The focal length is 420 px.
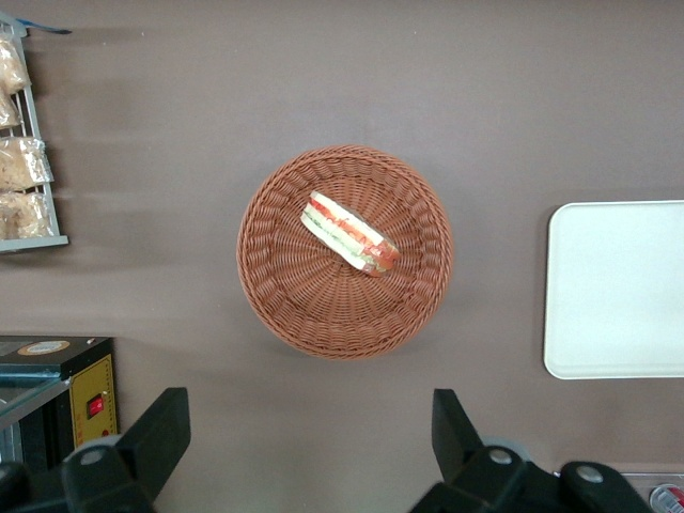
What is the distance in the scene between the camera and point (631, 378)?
0.630 m

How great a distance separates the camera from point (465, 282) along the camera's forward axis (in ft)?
2.029

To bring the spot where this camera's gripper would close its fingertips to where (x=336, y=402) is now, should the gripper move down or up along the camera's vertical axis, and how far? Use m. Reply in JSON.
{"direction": "down", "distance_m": 0.167}

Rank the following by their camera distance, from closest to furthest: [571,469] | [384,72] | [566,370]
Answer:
[571,469] → [384,72] → [566,370]

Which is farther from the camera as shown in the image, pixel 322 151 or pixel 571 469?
pixel 322 151

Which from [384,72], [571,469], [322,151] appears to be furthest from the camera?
[384,72]

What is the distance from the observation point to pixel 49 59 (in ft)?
1.953

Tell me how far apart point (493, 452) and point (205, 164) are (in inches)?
23.21

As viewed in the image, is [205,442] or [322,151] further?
[205,442]

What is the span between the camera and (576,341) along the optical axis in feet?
2.041

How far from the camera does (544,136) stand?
1.929 feet

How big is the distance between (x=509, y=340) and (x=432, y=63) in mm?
420

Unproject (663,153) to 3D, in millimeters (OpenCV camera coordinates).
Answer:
(452, -155, 586)

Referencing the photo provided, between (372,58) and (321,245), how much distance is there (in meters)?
0.273

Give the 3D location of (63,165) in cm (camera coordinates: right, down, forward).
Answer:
(-42.0, -14.5, 61.4)

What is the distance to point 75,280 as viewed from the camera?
63.7cm

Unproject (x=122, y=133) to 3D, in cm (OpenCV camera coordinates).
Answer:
(-32.7, -19.0, 60.5)

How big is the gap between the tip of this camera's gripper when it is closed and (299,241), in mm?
453

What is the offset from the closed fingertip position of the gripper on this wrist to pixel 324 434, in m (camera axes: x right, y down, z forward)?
(-0.021, 0.221, 0.493)

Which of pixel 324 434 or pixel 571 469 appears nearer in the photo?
pixel 571 469

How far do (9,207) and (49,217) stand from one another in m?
0.048

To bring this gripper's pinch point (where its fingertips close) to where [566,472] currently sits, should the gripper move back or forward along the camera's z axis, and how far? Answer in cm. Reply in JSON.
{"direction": "back", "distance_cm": 6.7}

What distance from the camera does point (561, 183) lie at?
0.595 metres

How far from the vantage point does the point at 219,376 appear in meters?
0.649

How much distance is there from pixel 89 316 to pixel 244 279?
0.277 meters

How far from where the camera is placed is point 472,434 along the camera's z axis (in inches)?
4.58

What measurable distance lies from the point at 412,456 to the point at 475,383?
15.6 centimetres
